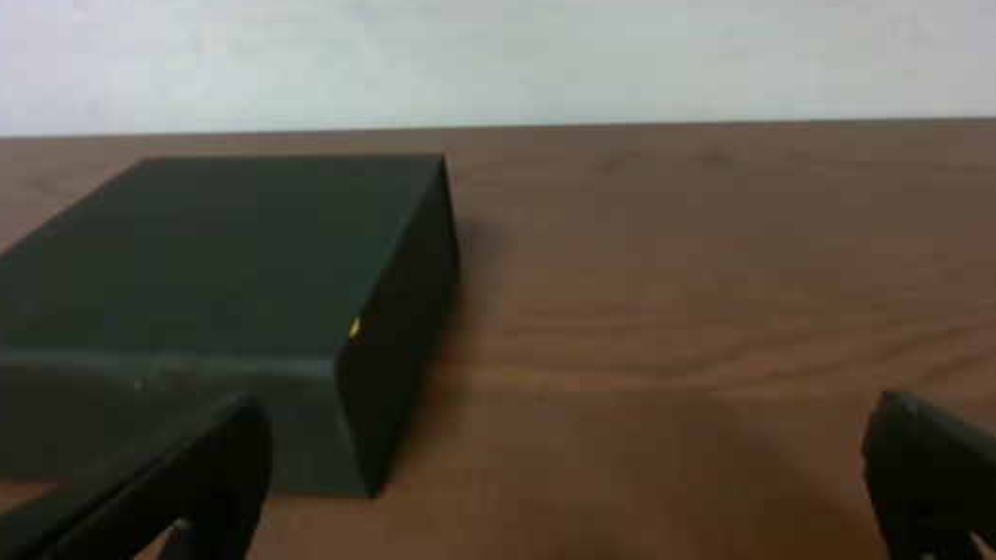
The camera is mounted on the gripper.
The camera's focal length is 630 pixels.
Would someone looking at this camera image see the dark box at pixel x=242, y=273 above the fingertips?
Yes
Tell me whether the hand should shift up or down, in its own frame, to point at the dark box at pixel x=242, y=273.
Down
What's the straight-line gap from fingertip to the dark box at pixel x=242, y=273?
Roughly 239mm
